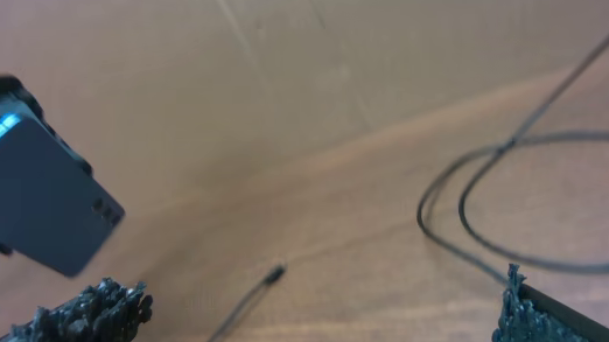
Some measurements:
For this image, determine the depth of the point at (449, 223).
36.5 cm
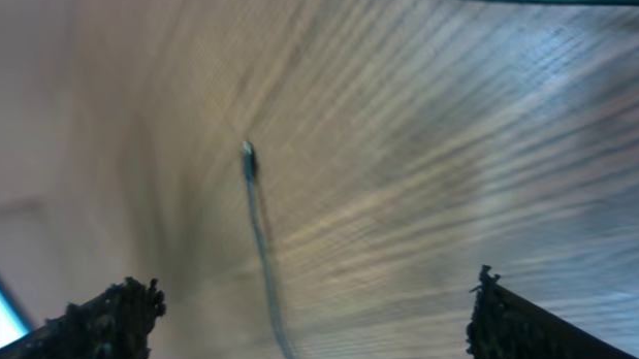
For this image, determine the depth of the point at (593, 189).
14.1 cm
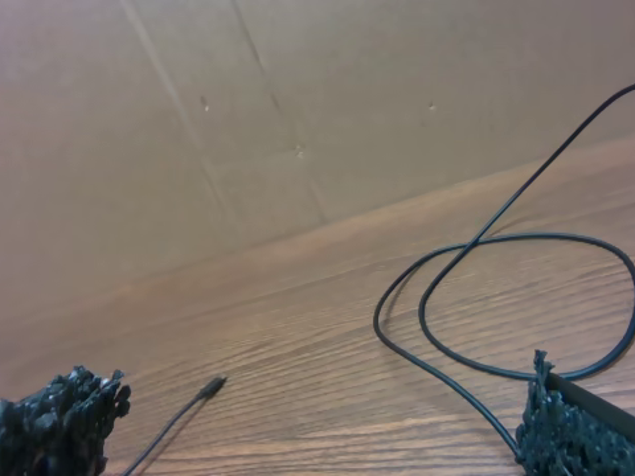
For this image, determine the depth of the point at (418, 95).
55.6 cm
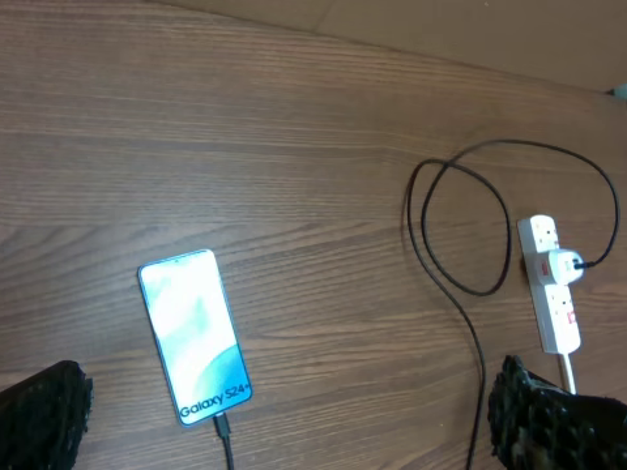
For this image, determine the depth of the point at (222, 252).
44.7 cm
